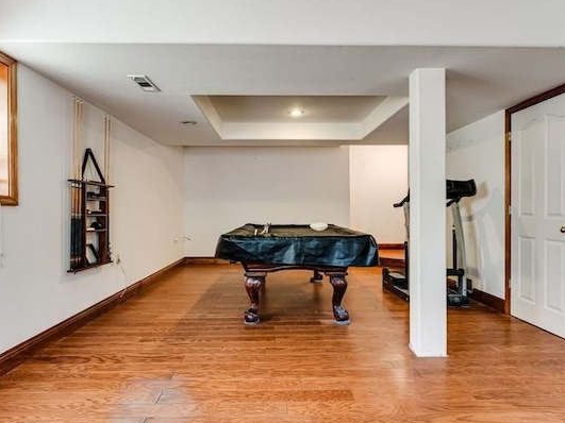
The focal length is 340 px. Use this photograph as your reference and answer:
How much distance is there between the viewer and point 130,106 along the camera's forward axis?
331 cm

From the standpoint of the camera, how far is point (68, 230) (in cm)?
290

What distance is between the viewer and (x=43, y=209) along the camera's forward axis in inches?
101

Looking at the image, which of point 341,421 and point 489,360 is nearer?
point 341,421

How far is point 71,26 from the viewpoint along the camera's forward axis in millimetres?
2000

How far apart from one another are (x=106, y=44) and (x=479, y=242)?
13.2ft

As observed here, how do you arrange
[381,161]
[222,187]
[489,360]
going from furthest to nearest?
[381,161] > [222,187] > [489,360]

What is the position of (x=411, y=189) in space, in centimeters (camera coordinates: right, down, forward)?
(95, -16, 251)

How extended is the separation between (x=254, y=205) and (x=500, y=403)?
4.96 m

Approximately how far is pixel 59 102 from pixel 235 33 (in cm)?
173

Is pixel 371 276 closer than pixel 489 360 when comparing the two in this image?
No

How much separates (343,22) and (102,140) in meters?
2.69

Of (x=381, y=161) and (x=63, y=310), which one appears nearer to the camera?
(x=63, y=310)

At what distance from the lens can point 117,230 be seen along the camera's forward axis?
12.5 ft

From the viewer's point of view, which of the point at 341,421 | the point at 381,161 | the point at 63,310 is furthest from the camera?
the point at 381,161

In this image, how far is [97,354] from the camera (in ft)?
8.07

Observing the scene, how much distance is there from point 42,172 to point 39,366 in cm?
139

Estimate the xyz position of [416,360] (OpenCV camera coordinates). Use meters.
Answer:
(0.93, 1.04, 2.36)

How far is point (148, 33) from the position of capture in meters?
2.01

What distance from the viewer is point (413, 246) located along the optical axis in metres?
2.46

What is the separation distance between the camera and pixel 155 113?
11.6ft

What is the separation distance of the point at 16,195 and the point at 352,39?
2.42 m

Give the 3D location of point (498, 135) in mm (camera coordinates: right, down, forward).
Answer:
(2259, -796, 3559)
